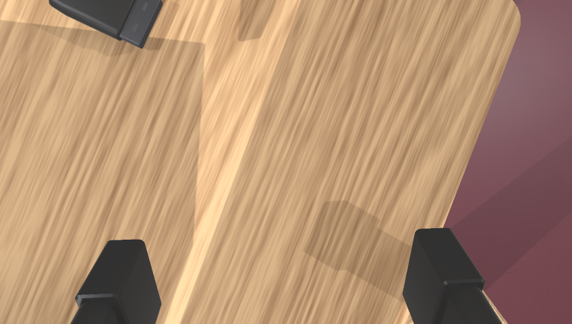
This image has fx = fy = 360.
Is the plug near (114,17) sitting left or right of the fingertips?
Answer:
Left.
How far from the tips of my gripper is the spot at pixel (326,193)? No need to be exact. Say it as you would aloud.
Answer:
Eight centimetres.
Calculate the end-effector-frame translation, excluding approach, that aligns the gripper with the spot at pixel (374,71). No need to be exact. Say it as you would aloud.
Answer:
Five centimetres right, three centimetres up.
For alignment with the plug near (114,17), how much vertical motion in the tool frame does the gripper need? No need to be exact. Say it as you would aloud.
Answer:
Five centimetres up.
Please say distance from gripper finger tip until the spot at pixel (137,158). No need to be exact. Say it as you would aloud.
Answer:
Nine centimetres.
